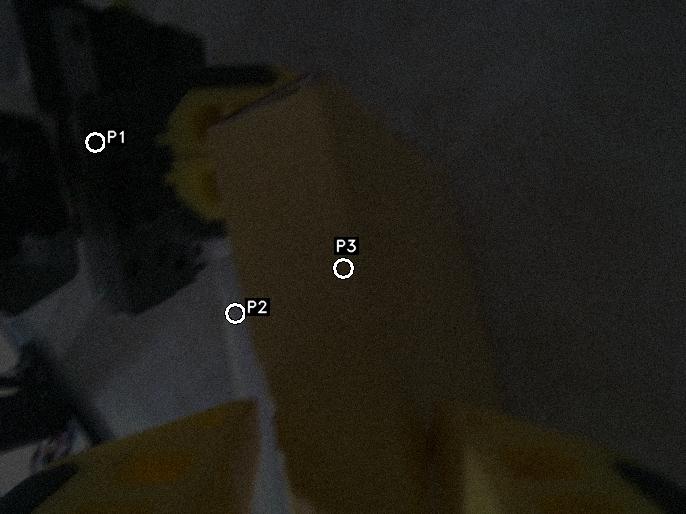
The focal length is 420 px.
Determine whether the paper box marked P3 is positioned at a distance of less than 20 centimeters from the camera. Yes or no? Yes
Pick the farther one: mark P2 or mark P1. mark P2
